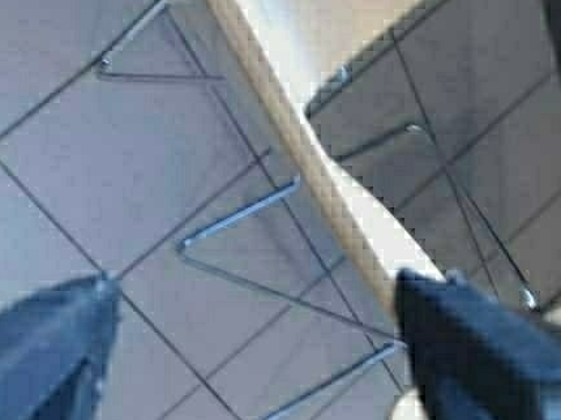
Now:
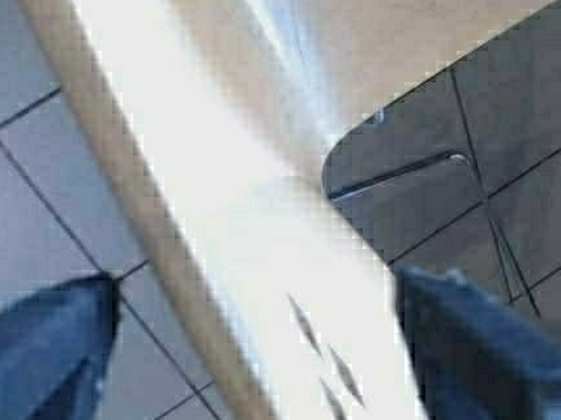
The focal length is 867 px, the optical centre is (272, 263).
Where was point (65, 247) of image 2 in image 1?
[66, 251]
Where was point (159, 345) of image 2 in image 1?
[163, 337]
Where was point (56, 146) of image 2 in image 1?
[47, 156]
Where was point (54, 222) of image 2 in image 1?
[52, 228]
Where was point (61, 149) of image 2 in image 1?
[52, 158]
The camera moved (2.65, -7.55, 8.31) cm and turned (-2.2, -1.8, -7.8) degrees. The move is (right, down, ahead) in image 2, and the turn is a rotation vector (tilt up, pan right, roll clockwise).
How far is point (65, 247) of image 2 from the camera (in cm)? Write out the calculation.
Match in image 1: (66, 251)
Lens distortion: small
Corrected for the turn = (66, 251) rotated by (2.2, 1.8, 7.8) degrees = (100, 192)
Shift in y = 192 − 247 = -55 px
Pixels from centre = 192 − 263 = -71 px
Depth = (focal length × move down − pixels from centre × move ahead) / shift = (867 × (-7.55) − (-71) × 8.31) / (-55) = (-6545.85 − (-590.01)) / (-55) = -5955.84 / (-55) = 108.3 cm
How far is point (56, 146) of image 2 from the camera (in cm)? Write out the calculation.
Match in image 1: (47, 156)
Lens distortion: small
Corrected for the turn = (47, 156) rotated by (2.2, 1.8, 7.8) degrees = (93, 95)
Shift in y = 95 − 146 = -51 px
Pixels from centre = 95 − 263 = -168 px
Depth = (focal length × move down − pixels from centre × move ahead) / shift = (867 × (-7.55) − (-168) × 8.31) / (-51) = (-6545.85 − (-1396.08)) / (-51) = -5149.77 / (-51) = 101.0 cm
